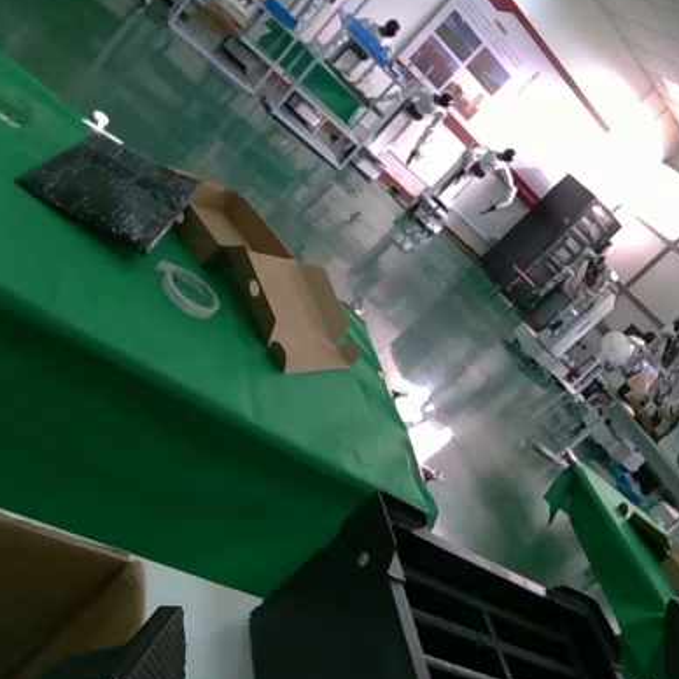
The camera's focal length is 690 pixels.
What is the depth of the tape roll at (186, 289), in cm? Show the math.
Actual size ~ 10.5 cm
Opposite edges: (158, 262), (212, 316)
Apparent size = sqrt((212 - 158)**2 + (316 - 262)**2) = 76 px
Depth = focal length * actual size / apparent size = 690 * 10.5 / 76 = 95.3 cm
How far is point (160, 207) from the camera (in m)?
1.012
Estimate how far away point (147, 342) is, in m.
0.805
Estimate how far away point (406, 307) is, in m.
5.538
